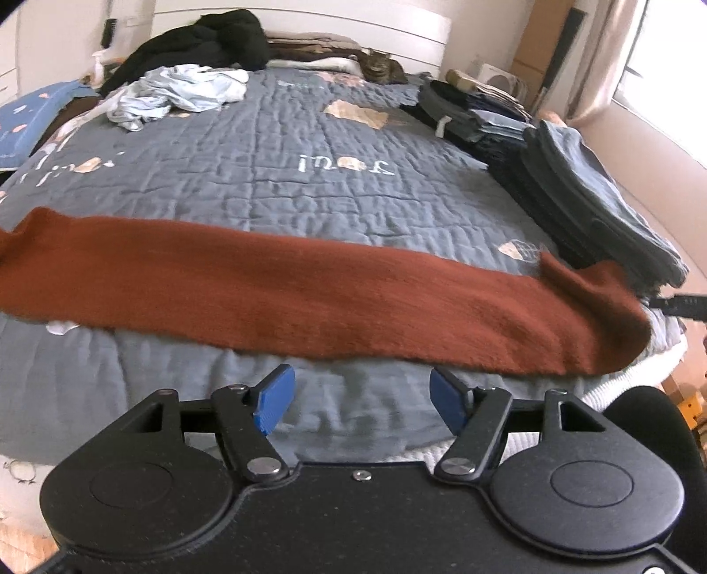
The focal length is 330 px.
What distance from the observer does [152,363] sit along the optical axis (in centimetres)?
25.9

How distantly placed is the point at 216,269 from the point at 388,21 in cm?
184.5

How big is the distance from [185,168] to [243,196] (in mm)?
144

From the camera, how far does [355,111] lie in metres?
0.923

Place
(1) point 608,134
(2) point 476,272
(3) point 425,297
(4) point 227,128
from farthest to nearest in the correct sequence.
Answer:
(1) point 608,134 > (4) point 227,128 > (2) point 476,272 > (3) point 425,297

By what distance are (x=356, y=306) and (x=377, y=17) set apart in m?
1.831

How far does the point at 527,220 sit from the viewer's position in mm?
642

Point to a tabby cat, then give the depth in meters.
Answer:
[379,68], 1.334 meters

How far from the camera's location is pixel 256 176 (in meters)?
0.514

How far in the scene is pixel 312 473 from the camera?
0.188 ft

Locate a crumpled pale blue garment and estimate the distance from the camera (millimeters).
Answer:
[176, 90], 649 millimeters

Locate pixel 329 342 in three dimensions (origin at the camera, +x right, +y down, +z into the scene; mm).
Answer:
(-32, 49, 322)

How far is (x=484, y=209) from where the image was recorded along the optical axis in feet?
2.045

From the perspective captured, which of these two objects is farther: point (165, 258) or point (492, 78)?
point (492, 78)

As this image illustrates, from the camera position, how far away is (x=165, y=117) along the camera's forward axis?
64.4 cm

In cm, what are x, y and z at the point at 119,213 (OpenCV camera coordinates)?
(-35.2, -11.5, 37.7)

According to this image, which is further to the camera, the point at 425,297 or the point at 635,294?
the point at 635,294

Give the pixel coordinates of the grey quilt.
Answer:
(264, 168)

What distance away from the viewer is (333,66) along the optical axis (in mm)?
1292

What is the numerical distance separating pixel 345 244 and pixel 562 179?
521mm

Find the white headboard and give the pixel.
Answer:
[353,22]
